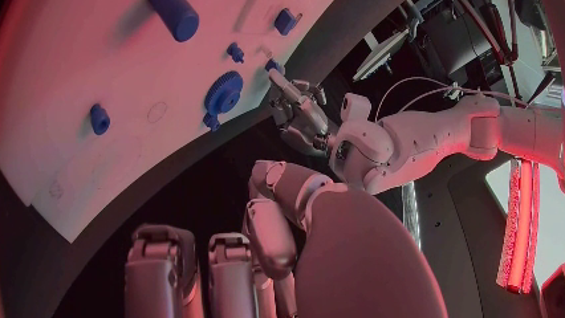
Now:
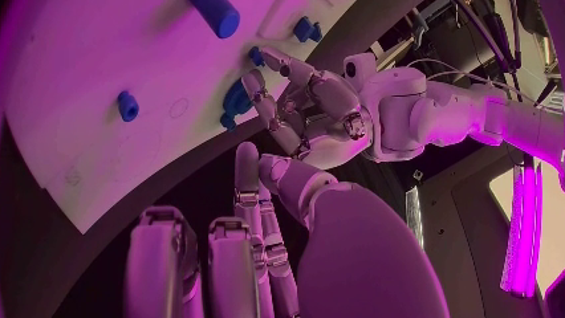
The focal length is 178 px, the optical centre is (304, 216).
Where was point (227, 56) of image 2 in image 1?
[202, 55]
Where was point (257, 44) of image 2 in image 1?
[236, 40]
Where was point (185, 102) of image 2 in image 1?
[162, 106]
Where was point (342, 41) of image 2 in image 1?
[331, 34]
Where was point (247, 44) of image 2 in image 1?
[224, 41]
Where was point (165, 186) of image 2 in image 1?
[151, 189]
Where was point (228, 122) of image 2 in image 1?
[212, 121]
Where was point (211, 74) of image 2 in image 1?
[188, 75]
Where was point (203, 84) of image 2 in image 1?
[180, 85]
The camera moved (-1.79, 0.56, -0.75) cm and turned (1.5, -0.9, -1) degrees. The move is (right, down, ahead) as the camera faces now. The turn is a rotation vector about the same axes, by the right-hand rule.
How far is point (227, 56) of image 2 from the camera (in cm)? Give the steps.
Match in image 1: (202, 55)
Lens distortion: too large to triangulate
Depth by eye ~ 15.1 cm
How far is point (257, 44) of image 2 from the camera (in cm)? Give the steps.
Match in image 1: (236, 40)
Lens distortion: too large to triangulate
Depth by eye ~ 17.0 cm
